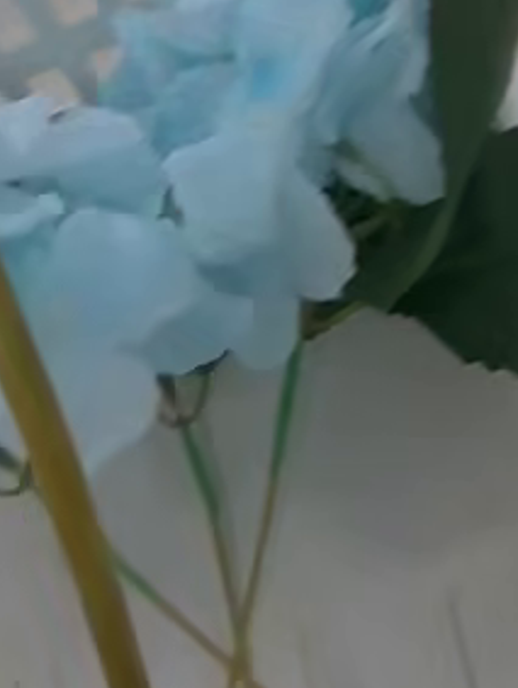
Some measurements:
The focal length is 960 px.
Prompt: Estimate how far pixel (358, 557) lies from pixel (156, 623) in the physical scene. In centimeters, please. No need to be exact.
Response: Straight-line distance, pixel (156, 623) to pixel (358, 557): 8 cm.

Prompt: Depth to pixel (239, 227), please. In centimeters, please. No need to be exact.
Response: Pixel (239, 227) sits 22 cm from the camera.

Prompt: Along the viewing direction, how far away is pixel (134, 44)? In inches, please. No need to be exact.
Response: In this image, the depth of pixel (134, 44) is roughly 10 in.

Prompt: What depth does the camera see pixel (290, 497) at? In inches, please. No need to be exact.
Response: Relative to the camera, pixel (290, 497) sits at a depth of 13 in.

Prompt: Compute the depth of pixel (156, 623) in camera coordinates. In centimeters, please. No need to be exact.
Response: In this image, the depth of pixel (156, 623) is roughly 33 cm.

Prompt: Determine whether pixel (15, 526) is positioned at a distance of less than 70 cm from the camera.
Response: Yes

